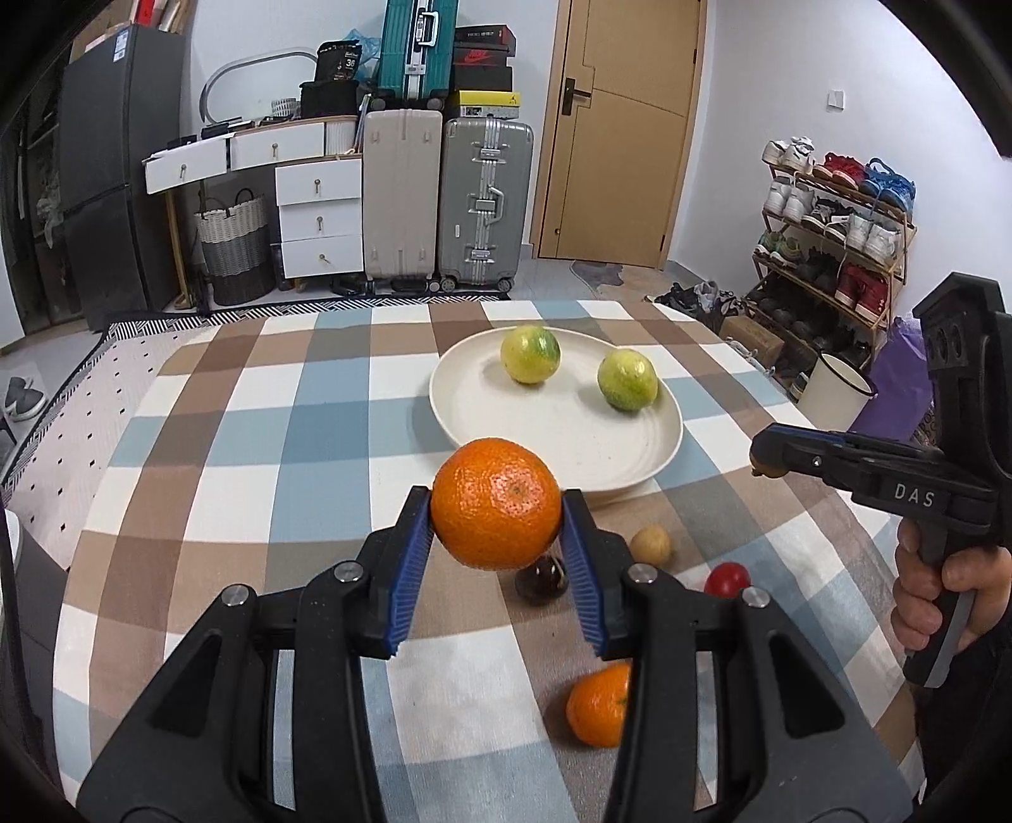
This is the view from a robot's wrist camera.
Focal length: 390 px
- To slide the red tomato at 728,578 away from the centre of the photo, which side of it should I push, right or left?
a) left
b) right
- a)
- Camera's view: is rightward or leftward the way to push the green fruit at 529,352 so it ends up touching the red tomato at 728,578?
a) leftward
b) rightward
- b)
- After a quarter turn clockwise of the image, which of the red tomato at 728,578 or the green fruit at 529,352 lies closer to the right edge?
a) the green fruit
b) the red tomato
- a)
